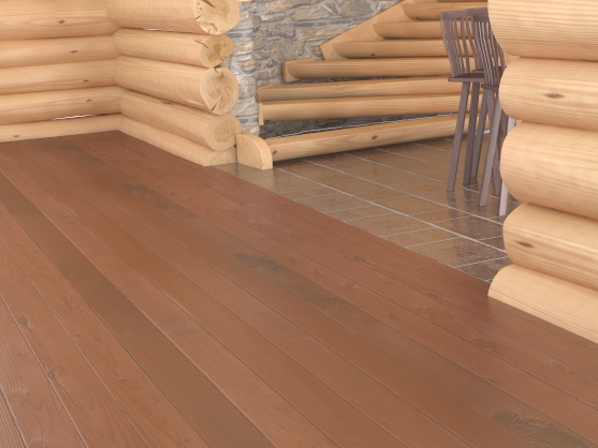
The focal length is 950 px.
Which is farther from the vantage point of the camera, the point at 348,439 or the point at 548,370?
the point at 548,370

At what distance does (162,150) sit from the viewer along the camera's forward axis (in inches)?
387

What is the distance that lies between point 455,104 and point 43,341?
20.4 ft

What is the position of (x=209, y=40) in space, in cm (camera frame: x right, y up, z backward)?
(-79, 164, -858)

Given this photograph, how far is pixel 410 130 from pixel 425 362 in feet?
18.1

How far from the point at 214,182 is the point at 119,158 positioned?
1.83m

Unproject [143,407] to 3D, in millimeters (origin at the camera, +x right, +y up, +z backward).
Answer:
(-608, -720, -3702)

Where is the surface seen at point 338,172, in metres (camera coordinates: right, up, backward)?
(0.34, 0.45, -8.22)

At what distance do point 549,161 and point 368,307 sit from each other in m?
1.13

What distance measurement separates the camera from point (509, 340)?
419 cm

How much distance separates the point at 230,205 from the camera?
716 cm

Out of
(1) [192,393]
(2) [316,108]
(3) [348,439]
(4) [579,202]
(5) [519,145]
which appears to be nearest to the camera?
(3) [348,439]

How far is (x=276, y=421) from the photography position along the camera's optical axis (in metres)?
3.52

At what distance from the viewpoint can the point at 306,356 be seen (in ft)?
13.6

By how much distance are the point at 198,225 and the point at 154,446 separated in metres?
3.31

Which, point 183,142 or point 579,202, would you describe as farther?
point 183,142

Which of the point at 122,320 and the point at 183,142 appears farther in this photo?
the point at 183,142

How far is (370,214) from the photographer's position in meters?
6.64

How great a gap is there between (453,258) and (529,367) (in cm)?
164

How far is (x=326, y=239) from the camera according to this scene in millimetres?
6048

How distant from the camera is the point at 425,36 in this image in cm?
1045

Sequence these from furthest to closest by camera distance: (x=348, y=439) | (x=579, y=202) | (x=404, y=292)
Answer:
(x=404, y=292)
(x=579, y=202)
(x=348, y=439)

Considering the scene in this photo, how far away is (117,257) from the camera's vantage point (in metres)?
5.88
